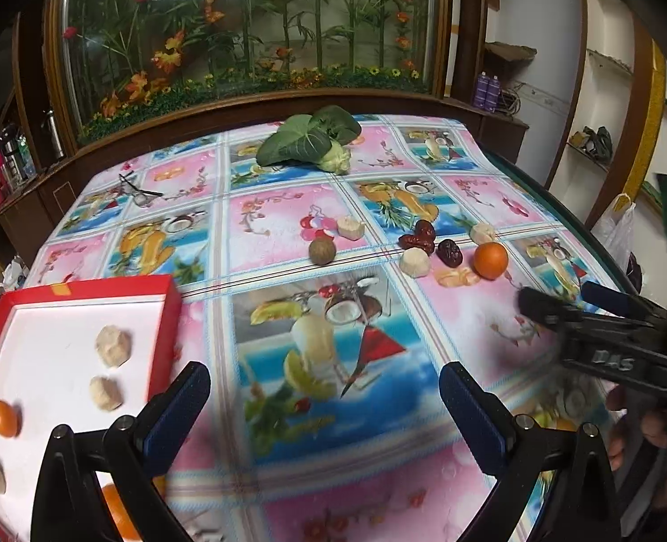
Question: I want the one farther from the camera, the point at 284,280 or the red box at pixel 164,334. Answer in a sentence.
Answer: That's the point at 284,280.

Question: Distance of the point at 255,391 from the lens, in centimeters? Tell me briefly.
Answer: Roughly 14.3 cm from the viewpoint.

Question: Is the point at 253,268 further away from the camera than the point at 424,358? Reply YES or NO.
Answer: YES

